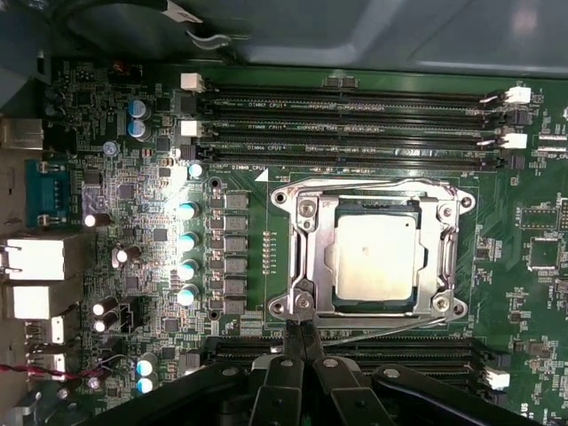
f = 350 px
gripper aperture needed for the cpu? The cpu: about 4.0 centimeters.
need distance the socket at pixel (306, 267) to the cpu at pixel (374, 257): Estimated: 3.4 centimeters.
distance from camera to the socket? About 17.5 centimeters from the camera.
